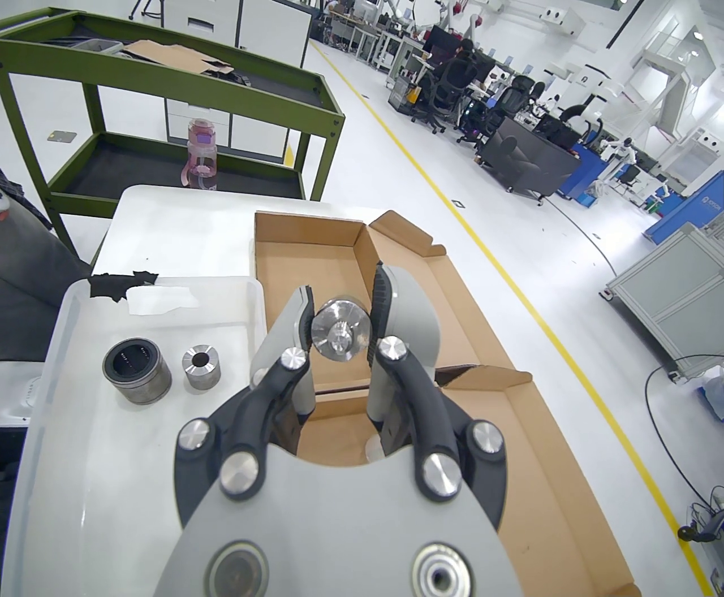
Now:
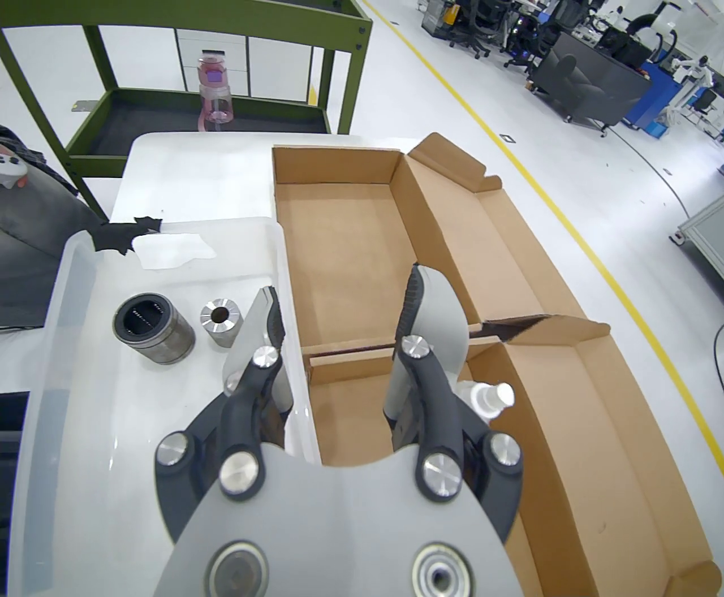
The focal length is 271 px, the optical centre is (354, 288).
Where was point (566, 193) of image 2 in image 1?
[508, 253]
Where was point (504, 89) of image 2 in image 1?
[456, 161]
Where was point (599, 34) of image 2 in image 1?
[538, 119]
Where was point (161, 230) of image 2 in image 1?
[155, 283]
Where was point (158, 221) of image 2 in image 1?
[154, 276]
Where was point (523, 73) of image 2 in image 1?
[472, 148]
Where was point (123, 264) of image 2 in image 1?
[112, 309]
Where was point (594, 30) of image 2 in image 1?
[533, 116]
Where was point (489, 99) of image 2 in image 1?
[444, 169]
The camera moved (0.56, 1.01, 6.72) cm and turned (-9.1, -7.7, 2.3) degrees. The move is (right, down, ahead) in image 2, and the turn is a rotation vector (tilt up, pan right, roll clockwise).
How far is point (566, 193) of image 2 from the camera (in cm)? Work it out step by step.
In image 1: (508, 253)
Lens distortion: too large to triangulate
Depth ≈ 184.0 cm
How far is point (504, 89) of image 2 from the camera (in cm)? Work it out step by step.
In image 1: (456, 161)
Lens distortion: too large to triangulate
Depth ≈ 273.6 cm
